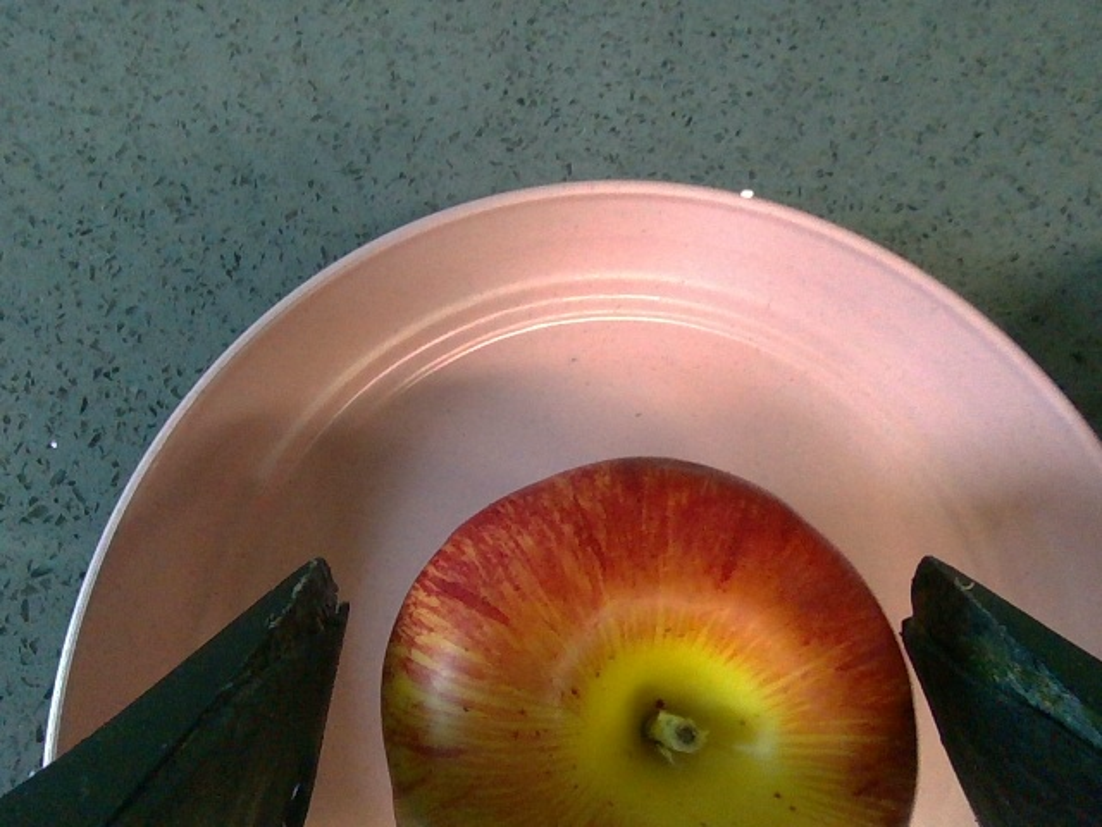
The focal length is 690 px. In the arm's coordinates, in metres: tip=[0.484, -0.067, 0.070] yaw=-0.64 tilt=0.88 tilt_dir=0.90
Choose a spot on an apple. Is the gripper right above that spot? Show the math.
Apple: at (650, 653)
Spot straight below the gripper: (610, 567)
Offset right in the picture ≈ 0.002 m
Offset up in the picture ≈ -0.013 m
Picture right, in the arm's axes = (cos(yaw), sin(yaw)) = (cos(-0.64), sin(-0.64)) = (0.802, -0.597)
Picture up, in the arm's axes = (-sin(yaw), cos(yaw)) = (0.597, 0.802)
Move = offset right · picture right + offset up · picture up = 0.002 · (0.802, -0.597) + (-0.013) · (0.597, 0.802) = (-0.006, -0.012) m
New position = tip + move = (0.484, -0.067) + (-0.006, -0.012) = (0.478, -0.079) m
Distance to move = √((-0.006)² + (-0.012)²) = 0.013 m
Lined up (within 0.02 m)? 0.013 < 0.02, so yes
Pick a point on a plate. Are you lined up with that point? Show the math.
Plate: at (569, 233)
Spot straight below the gripper: (610, 567)
Offset right in the picture ≈ -0.005 m
Offset up in the picture ≈ 0.076 m
Picture right, in the arm's axes = (cos(yaw), sin(yaw)) = (cos(-0.64), sin(-0.64)) = (0.802, -0.597)
Picture up, in the arm's axes = (-sin(yaw), cos(yaw)) = (0.597, 0.802)
Move = offset right · picture right + offset up · picture up = -0.005 · (0.802, -0.597) + 0.076 · (0.597, 0.802) = (0.041, 0.064) m
New position = tip + move = (0.484, -0.067) + (0.041, 0.064) = (0.525, -0.003) m
Distance to move = √(0.041² + 0.064²) = 0.076 m
Lined up (within 0.02 m)? 0.076 ≥ 0.02, so no
